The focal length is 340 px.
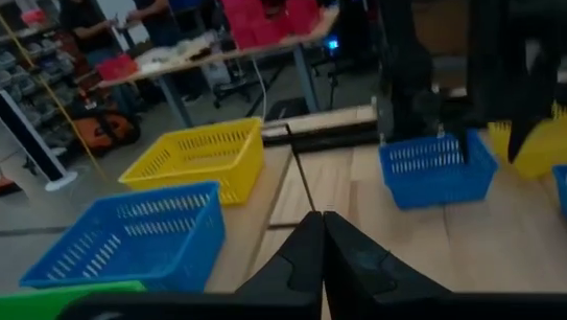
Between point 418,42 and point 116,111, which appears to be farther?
point 116,111

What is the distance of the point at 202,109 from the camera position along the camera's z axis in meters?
3.759

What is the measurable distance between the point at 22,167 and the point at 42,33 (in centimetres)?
150.8

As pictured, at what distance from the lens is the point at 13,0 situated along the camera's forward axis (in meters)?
3.940

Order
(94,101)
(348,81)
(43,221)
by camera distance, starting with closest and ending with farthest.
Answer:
(43,221) < (348,81) < (94,101)

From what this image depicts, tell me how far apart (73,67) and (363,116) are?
4155 millimetres

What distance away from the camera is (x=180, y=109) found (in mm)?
3063

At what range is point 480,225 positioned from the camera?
1.459ft

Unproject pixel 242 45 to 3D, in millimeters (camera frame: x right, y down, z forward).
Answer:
(-270, -763, 2296)

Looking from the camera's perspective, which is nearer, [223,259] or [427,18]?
[223,259]

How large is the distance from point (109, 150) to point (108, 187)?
0.888 meters

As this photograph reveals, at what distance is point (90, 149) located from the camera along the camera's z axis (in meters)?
3.503

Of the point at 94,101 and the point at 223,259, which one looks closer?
the point at 223,259

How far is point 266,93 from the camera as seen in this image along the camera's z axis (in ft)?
11.588

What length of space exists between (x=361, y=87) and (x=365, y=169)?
2.663 metres

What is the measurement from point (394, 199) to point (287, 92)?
117.47 inches

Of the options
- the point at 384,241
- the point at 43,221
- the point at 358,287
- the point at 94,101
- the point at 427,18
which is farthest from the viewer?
the point at 94,101

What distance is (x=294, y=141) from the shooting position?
766mm

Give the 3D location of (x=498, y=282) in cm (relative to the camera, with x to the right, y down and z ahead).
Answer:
(24.6, 14.0, 37.0)

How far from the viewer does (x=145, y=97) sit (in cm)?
424.0

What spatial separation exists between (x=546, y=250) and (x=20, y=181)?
453.7 centimetres

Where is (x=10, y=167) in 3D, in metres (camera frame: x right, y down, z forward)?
(-3.143, 0.093, 3.976)

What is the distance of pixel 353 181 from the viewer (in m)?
0.607
